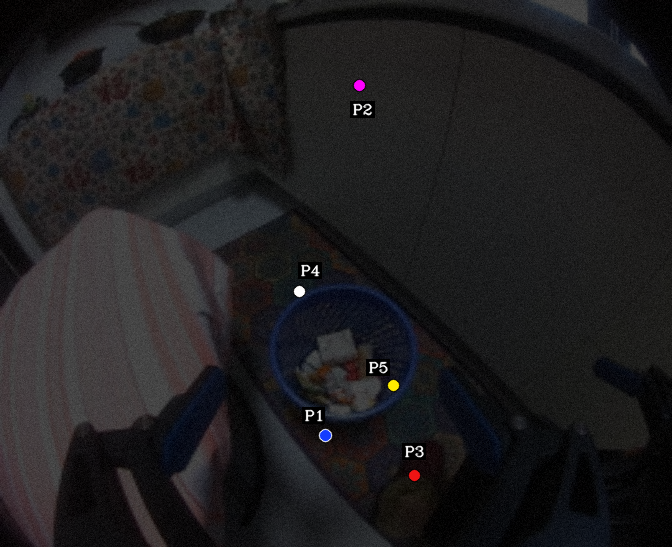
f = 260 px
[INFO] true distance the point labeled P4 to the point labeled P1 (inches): 16.7
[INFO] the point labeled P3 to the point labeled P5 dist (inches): 8.1
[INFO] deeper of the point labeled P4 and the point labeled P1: point labeled P4
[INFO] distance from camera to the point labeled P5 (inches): 18.7
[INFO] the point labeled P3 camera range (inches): 15.8
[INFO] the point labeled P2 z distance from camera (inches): 15.7
